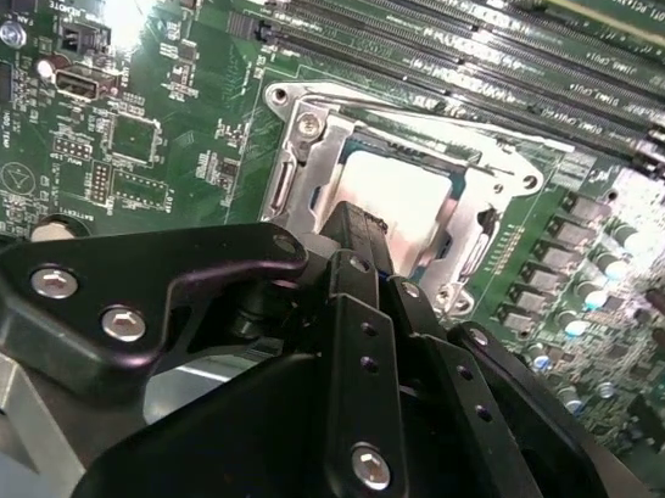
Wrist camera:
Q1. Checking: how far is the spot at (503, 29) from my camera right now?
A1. 15.4 cm

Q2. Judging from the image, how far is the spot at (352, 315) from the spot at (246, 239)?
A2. 3.1 cm

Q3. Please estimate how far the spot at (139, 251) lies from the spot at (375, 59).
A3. 10.5 cm

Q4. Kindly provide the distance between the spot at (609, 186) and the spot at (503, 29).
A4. 7.1 cm

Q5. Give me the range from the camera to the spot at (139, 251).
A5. 8.8 cm

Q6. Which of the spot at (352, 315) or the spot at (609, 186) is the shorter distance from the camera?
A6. the spot at (352, 315)

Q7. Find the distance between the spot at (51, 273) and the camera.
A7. 7.3 cm

